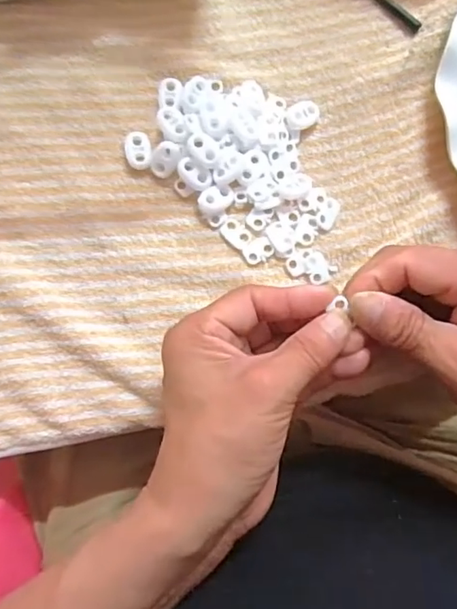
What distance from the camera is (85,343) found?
0.989 feet

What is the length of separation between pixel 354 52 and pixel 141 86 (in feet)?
0.446

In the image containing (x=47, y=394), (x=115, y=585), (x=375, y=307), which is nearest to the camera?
(x=115, y=585)

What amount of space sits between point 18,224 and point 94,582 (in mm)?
193

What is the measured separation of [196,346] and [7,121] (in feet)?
0.602

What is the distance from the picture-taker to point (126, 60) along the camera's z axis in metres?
0.319

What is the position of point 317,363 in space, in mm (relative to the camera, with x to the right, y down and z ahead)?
(42, 28, 252)

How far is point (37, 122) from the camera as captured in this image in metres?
0.316

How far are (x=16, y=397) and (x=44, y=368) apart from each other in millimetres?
21

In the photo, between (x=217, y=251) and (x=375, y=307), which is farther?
(x=217, y=251)

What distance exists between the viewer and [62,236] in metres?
0.311

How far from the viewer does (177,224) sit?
317 millimetres

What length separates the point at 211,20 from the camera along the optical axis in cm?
32.9

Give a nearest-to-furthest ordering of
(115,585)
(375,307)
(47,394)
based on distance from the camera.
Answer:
(115,585), (375,307), (47,394)

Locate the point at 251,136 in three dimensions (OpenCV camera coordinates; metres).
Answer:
(0.014, -0.099, 0.310)

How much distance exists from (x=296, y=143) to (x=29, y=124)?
0.160 meters

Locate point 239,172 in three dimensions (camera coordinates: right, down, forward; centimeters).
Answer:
(0.6, -7.8, 31.2)

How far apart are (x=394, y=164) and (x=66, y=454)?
0.284 metres

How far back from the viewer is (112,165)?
0.317 m

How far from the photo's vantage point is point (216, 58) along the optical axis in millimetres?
326

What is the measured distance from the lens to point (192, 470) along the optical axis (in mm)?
227

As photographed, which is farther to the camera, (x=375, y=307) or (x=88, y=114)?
(x=88, y=114)

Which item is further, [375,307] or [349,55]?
[349,55]
